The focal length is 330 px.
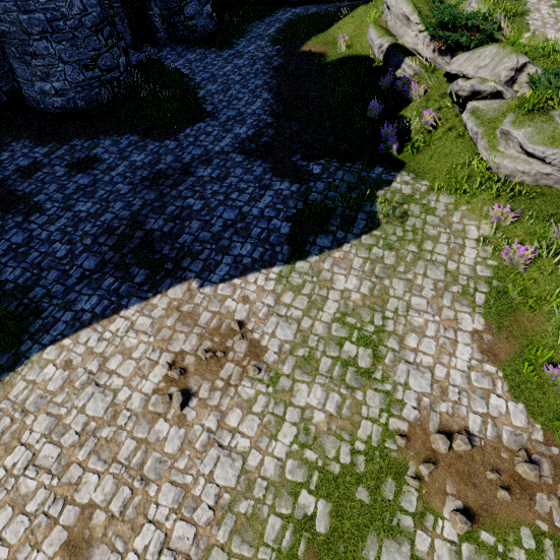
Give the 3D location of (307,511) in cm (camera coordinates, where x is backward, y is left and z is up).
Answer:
(-539, -42, -364)

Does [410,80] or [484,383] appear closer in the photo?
[484,383]

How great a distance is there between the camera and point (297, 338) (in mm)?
7003

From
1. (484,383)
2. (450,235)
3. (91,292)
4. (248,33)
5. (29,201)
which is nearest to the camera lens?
(484,383)

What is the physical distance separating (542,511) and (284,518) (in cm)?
401

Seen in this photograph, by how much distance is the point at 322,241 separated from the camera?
8527 millimetres

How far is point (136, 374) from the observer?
655 cm

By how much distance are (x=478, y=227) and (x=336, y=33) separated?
1457cm

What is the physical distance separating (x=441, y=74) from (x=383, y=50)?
3.32 metres

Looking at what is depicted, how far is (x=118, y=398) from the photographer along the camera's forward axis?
627 cm

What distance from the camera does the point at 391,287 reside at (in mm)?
7748

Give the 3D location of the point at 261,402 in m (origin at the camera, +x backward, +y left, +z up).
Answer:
(-6.28, 0.36, -2.30)

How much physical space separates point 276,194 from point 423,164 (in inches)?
197

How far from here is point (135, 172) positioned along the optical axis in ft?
35.4

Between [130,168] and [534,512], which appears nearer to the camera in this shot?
[534,512]

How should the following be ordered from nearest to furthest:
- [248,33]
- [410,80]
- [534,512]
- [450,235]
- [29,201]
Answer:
[534,512]
[450,235]
[29,201]
[410,80]
[248,33]

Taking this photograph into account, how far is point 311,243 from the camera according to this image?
8.49 m

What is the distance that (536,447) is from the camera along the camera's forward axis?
594cm

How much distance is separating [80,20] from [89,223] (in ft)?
28.3

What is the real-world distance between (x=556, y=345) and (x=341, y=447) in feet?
15.7

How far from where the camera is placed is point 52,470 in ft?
18.4

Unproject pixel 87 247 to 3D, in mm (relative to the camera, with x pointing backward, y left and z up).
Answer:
(-8743, 5332, 918)

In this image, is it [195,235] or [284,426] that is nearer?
[284,426]
